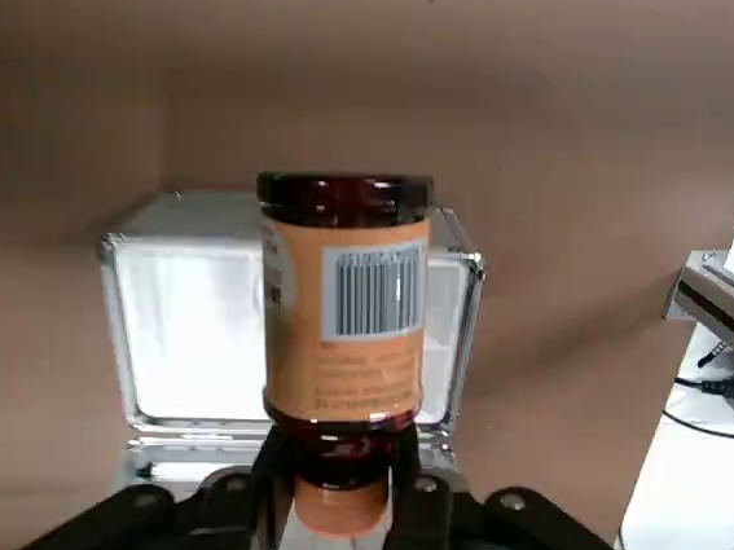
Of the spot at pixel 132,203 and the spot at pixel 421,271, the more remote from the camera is the spot at pixel 132,203.
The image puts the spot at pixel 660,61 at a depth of 392 millimeters.
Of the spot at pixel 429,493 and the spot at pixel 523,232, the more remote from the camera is the spot at pixel 523,232.
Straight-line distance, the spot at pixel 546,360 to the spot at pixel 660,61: 286 millimeters.
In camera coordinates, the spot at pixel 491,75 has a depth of 392 millimeters.
